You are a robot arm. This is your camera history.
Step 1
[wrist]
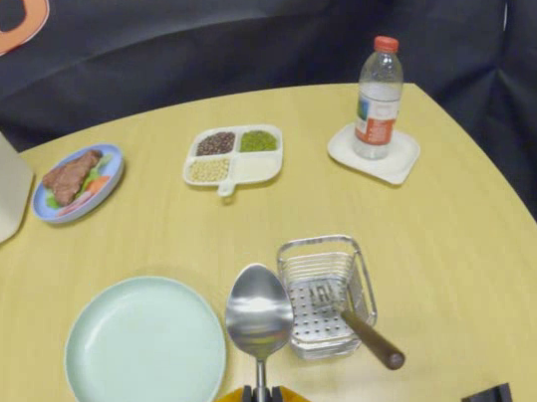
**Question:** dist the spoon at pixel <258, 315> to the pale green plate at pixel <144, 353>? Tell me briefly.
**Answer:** 235 mm or so.

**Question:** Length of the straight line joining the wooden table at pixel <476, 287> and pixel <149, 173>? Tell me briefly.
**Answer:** ~529 mm

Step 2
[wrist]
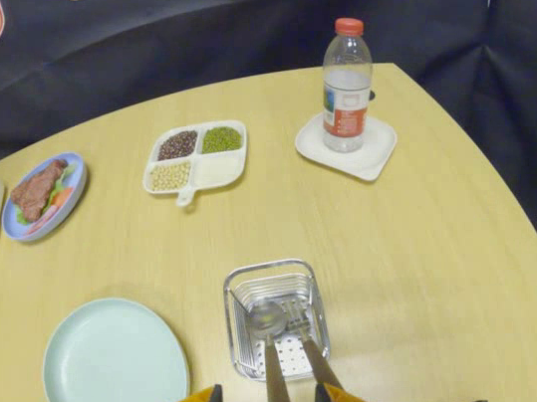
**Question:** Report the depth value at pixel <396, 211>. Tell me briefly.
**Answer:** Somewhere near 381 mm.

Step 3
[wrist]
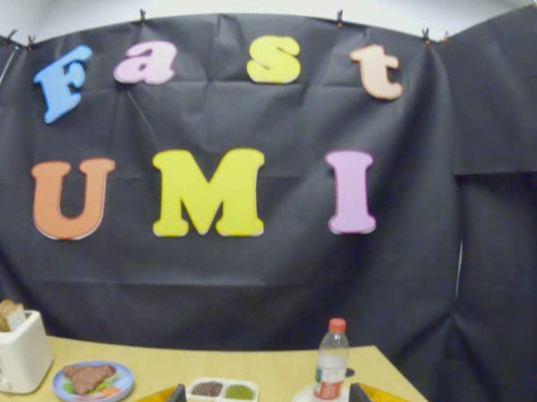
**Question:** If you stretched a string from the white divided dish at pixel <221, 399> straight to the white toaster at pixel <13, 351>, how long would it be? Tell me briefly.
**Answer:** Best guess: 458 mm.

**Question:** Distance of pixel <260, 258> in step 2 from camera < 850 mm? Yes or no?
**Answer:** Yes.

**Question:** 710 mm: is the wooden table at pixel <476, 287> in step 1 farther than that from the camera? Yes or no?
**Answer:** No.

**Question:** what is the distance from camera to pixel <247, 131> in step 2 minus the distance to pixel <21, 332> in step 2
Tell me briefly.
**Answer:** Roughly 193 mm farther from the camera.

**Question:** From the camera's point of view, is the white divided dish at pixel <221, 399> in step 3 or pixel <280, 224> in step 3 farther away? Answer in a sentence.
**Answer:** Pixel <280, 224> in step 3 is deeper.

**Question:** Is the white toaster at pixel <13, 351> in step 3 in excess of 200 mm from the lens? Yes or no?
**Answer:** Yes.

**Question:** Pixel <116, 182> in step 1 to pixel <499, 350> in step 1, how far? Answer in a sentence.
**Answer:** I'd say 615 mm.

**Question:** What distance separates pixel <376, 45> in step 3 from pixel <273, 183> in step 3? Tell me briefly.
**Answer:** About 827 mm apart.

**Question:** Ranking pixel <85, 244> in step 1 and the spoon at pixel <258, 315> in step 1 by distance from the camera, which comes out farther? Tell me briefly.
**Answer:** pixel <85, 244> in step 1

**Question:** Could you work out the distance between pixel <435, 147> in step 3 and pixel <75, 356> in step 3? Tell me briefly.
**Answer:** Estimated: 1382 mm.

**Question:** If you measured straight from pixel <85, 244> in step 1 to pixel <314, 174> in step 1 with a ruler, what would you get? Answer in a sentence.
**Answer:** They're about 368 mm apart.

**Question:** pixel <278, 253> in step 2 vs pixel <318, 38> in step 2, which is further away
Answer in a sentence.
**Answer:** The more distant is pixel <318, 38> in step 2.

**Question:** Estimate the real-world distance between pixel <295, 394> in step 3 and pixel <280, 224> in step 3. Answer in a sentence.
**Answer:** I'd say 578 mm.

